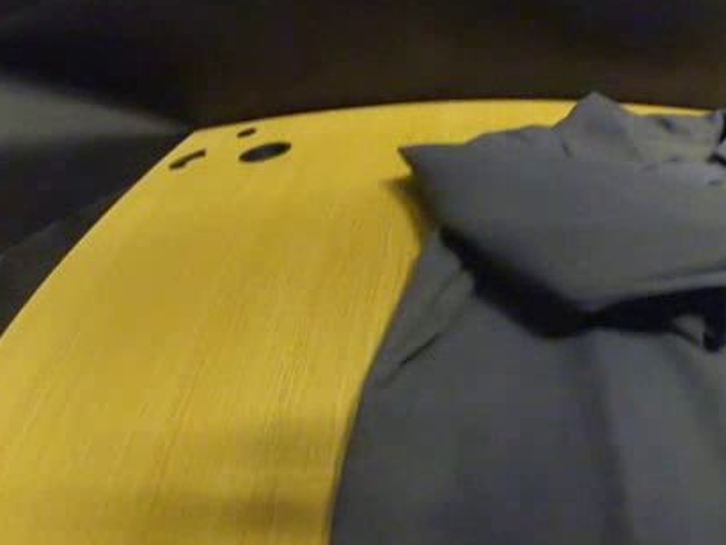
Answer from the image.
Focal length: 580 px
How much farther from the camera is the point at [47, 389] than the point at [206, 467]?
7.0 cm
How much farther from the camera is the point at [80, 116] than the point at [684, 196]?
35.5 cm
How much farther from the camera is the point at [497, 128] than the point at [183, 377]?
27.1 cm
I'd like the distance from the camera to the point at [574, 100].
61.1 cm
Give an estimate of the distance between the point at [574, 100] and the point at [497, 128].
14.4 cm
